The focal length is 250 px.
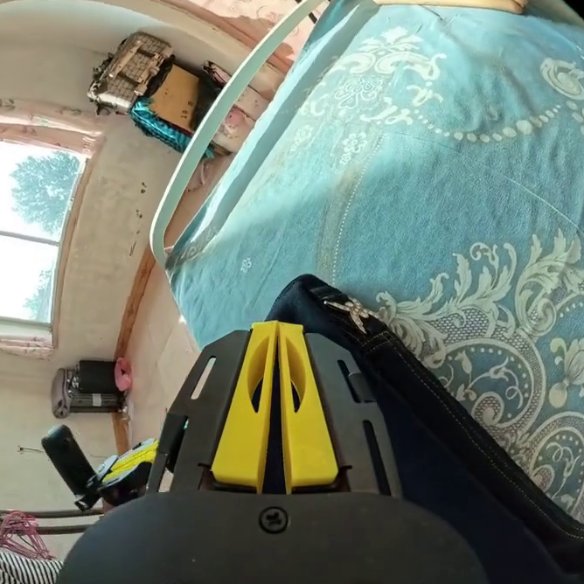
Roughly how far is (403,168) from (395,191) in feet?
0.124

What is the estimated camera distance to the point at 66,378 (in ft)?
8.785

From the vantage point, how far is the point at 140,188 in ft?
8.150

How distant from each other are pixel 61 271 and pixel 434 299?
3721 millimetres

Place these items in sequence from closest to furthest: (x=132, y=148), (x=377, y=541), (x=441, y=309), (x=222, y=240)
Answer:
(x=377, y=541) < (x=441, y=309) < (x=222, y=240) < (x=132, y=148)

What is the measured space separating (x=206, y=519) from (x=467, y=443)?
20.7 centimetres

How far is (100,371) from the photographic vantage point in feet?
9.944

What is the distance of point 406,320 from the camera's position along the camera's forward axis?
9.76 inches

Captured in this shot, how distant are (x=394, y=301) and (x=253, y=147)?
48.8cm

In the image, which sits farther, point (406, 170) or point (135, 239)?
point (135, 239)

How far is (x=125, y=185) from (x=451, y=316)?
324.3 cm

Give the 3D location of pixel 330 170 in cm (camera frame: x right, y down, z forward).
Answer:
(6.1, -19.1, 36.6)

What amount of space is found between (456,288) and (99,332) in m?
4.212

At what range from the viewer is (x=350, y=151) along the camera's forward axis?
0.348m

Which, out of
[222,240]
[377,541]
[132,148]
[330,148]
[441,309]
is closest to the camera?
[377,541]

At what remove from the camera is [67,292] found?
2458 mm

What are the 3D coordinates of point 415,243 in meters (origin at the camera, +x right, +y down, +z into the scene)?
(0.139, -0.058, 0.260)

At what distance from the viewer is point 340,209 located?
0.337m

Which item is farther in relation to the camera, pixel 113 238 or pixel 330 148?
pixel 113 238

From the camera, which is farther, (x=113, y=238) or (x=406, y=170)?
(x=113, y=238)

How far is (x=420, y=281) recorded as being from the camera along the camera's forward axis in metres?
0.248

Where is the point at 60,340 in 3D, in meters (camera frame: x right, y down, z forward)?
(-3.457, 0.577, 2.619)

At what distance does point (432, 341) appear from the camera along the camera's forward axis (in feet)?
0.737
